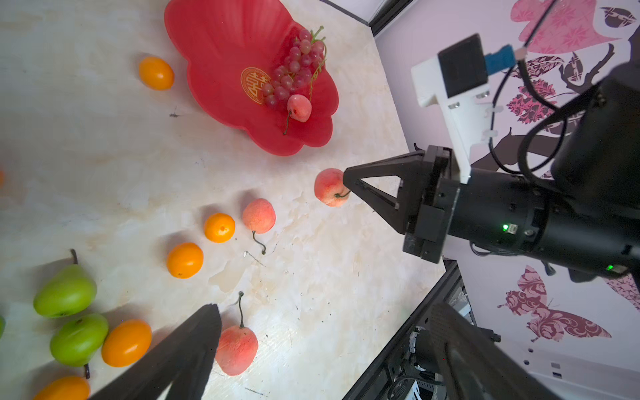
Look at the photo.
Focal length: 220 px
Would the claim 'the green pear @ (74, 345) sits to the left of the peach @ (332, 192) from the camera's view' be accurate?
(A) yes
(B) no
A
If the image is read out row by row starting from the top, is the green pear @ (74, 345) reached before the peach @ (332, 192)?
(A) no
(B) yes
A
Name the side of the peach @ (332, 192) where the green pear @ (74, 345) isn't, right or left.
(A) right
(B) left
A
If the photo were flipped upside down, which of the peach @ (332, 192) or the green pear @ (74, 345) would end up nearer the top edge?
(A) the green pear
(B) the peach
A
